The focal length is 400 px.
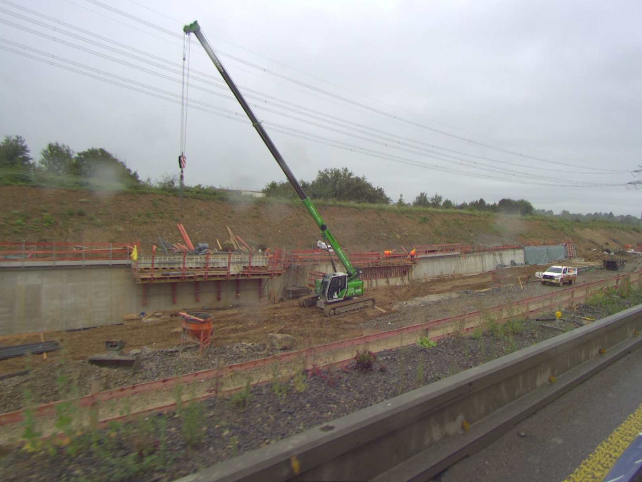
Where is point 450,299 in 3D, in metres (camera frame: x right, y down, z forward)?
(10.68, 4.59, 32.49)

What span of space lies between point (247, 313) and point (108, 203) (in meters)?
18.8

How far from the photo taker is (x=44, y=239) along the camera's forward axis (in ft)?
96.5

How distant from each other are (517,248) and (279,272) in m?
47.1

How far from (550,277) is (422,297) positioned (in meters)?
15.5

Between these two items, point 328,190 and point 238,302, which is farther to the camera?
point 328,190

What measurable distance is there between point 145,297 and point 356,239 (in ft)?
82.4

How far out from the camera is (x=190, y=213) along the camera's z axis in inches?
1541

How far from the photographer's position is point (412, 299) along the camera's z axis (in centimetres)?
3278

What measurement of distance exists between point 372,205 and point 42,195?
3854 centimetres

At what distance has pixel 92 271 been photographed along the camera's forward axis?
27.6m

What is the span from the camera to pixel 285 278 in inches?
1430

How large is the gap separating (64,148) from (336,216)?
48.0m

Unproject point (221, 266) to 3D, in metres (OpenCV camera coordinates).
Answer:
(-7.89, 1.93, 32.14)

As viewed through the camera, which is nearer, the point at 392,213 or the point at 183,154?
the point at 183,154

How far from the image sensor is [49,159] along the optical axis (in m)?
62.9

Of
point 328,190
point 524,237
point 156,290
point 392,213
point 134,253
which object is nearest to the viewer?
point 134,253

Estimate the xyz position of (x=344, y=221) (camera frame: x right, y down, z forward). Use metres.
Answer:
(2.96, -2.34, 49.66)

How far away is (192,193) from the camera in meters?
42.6

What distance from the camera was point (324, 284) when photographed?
2841 centimetres

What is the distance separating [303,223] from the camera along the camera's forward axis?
45.8 m

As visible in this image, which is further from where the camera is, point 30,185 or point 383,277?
point 383,277

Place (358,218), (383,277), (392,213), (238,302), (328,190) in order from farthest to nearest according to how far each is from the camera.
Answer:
(328,190), (392,213), (358,218), (383,277), (238,302)
